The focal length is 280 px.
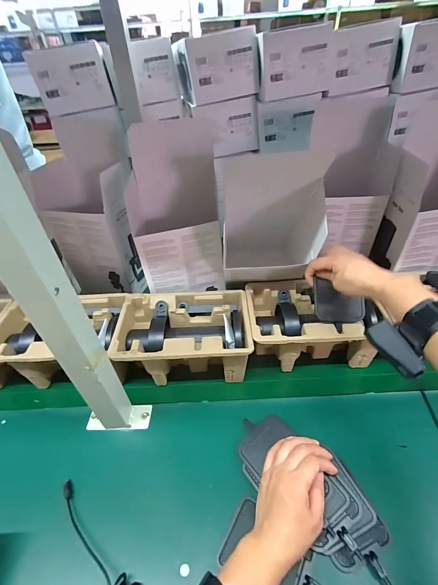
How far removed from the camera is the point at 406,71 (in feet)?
2.029

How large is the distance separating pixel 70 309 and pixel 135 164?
30.5 cm

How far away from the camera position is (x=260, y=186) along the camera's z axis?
756 mm

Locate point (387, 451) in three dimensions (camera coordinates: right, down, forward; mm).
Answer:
(251, 236, 422)

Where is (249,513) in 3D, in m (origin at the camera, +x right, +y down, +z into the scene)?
(0.039, 0.278, 0.358)

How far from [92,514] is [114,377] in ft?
0.578

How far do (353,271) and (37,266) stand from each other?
0.377 m

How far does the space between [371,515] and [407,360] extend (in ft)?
0.632

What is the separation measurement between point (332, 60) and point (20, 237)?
28.12 inches

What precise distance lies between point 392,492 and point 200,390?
324 millimetres

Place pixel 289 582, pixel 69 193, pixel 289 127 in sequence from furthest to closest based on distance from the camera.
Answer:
1. pixel 289 127
2. pixel 69 193
3. pixel 289 582

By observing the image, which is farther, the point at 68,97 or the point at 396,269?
the point at 68,97

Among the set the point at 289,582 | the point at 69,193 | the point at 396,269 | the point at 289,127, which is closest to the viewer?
the point at 289,582

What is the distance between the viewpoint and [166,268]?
526 mm

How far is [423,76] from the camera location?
2.036 feet

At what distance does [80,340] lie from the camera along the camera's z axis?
12.81 inches

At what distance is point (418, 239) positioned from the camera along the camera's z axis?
1.670 feet

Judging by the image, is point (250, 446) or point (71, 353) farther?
point (250, 446)

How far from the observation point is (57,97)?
0.629 m

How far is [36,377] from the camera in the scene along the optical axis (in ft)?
1.610

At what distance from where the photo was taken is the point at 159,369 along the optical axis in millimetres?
478

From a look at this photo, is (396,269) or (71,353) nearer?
(71,353)

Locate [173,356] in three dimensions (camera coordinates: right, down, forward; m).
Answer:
(-0.071, 0.099, 0.437)
